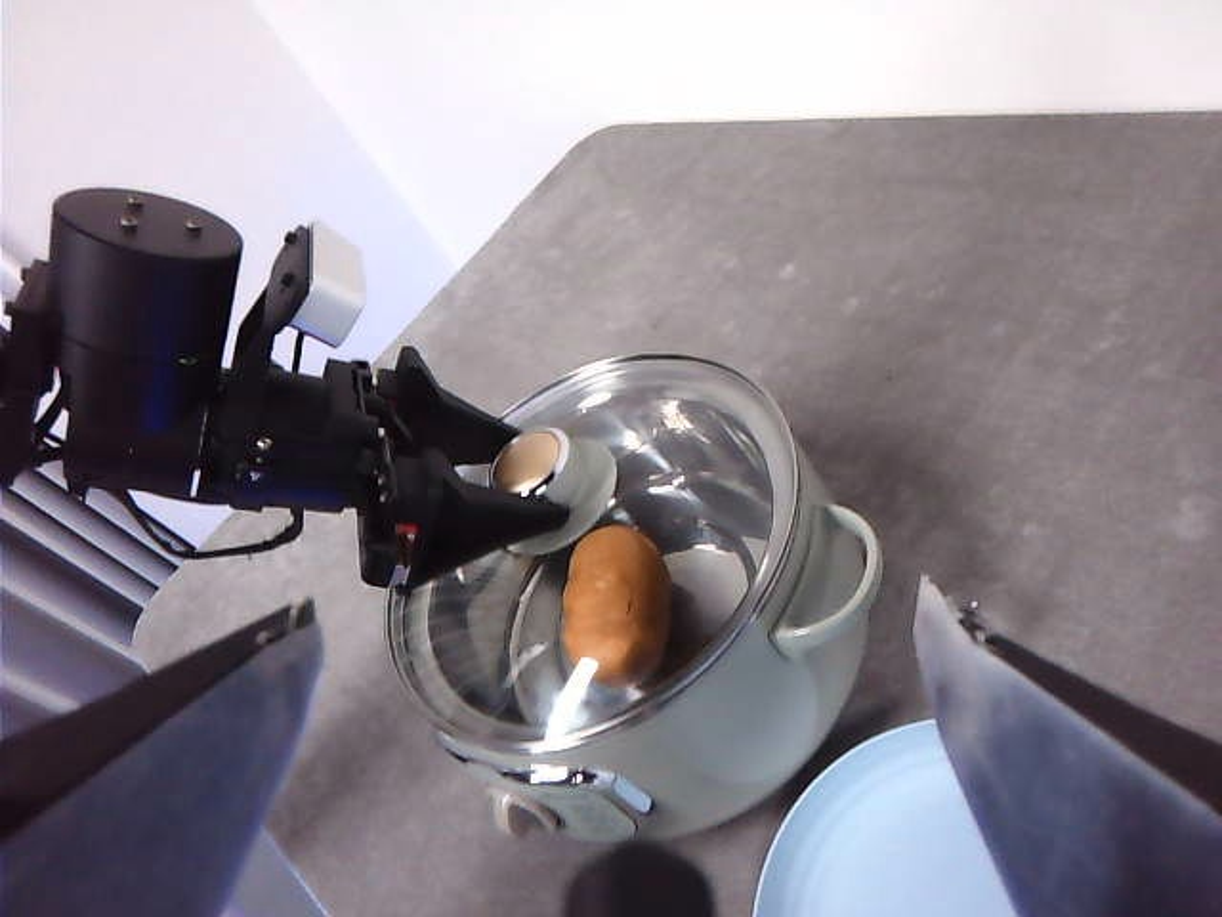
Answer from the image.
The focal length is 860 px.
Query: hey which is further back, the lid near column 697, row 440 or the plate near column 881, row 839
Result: lid
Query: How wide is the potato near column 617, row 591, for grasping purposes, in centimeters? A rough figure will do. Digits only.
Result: 6
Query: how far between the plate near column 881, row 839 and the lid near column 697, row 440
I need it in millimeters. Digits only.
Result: 225
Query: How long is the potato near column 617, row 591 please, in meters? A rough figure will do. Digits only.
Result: 0.09
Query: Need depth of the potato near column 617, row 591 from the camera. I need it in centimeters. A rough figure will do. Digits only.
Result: 45
